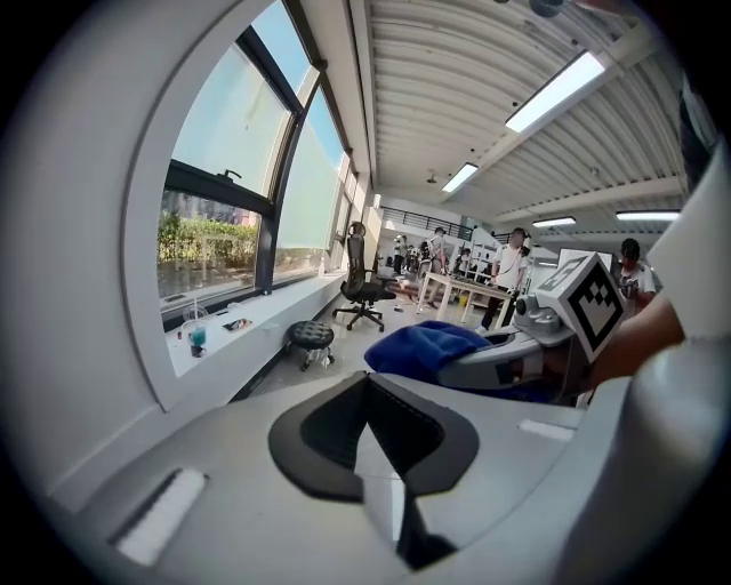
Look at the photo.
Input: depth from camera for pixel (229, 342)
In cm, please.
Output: about 61.3 centimetres
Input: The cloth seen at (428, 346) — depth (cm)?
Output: about 13.4 centimetres
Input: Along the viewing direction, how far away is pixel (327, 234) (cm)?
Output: about 266.3 centimetres
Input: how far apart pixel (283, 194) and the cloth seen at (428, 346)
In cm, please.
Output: about 142.3 centimetres
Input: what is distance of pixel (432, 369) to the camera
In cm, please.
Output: about 13.1 centimetres
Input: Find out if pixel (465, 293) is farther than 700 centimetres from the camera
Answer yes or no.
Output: no
